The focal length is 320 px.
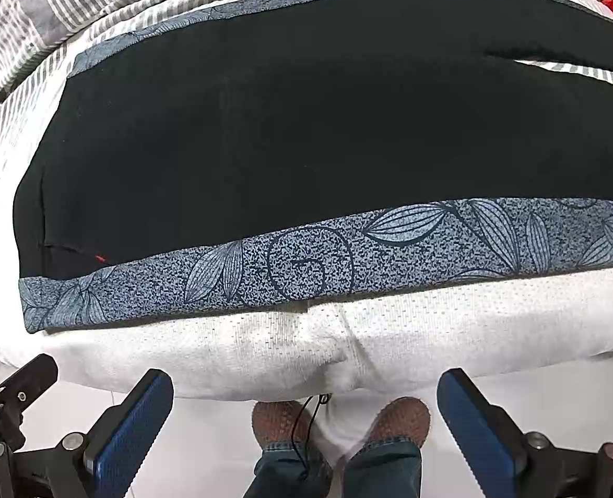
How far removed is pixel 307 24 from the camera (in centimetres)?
24.2

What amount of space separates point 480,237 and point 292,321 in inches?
5.23

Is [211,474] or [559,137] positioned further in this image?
[211,474]

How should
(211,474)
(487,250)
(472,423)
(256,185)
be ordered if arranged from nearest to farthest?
(472,423)
(487,250)
(256,185)
(211,474)

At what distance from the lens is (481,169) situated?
195 mm

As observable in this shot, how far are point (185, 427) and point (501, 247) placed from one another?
0.722m

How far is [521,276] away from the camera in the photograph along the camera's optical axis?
0.176m

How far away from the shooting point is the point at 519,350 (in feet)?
0.604

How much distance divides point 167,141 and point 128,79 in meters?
0.102

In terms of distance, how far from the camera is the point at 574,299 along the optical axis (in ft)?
0.544

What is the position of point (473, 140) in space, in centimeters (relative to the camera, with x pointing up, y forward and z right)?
(8.0, 19.8, 11.8)

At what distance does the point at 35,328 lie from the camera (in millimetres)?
231

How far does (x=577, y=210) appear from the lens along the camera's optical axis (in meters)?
0.168

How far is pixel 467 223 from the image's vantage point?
185 mm

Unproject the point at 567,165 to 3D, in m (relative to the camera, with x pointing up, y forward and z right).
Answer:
(0.070, 0.180, 0.198)

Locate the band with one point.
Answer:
[364, 249]

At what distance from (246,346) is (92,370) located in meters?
0.158

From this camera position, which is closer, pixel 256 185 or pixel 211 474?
pixel 256 185
